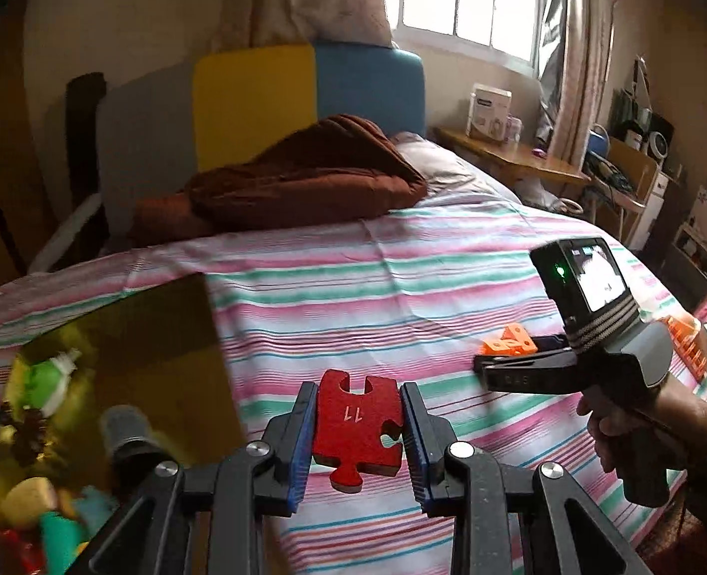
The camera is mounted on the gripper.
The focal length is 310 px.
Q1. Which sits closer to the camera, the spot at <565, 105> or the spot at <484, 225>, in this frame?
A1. spot at <484, 225>

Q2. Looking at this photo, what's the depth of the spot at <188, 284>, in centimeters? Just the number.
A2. 27.4

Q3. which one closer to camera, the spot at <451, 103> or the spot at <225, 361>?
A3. spot at <225, 361>

